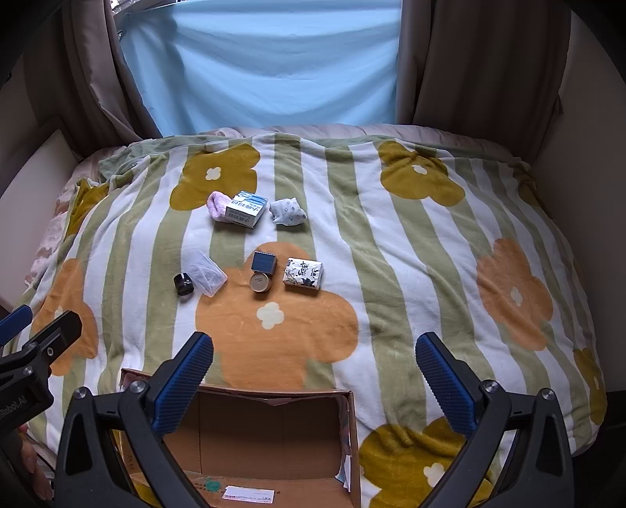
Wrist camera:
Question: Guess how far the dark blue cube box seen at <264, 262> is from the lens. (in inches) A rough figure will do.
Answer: 16

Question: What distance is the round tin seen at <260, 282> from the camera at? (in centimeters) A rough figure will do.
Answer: 40

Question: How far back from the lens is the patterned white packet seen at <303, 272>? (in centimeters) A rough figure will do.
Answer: 41

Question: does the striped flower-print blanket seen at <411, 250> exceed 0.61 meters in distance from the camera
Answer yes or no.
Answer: No

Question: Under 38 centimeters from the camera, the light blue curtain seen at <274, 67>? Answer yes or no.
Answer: No

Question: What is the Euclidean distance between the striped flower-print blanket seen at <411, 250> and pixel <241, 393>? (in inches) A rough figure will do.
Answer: 16

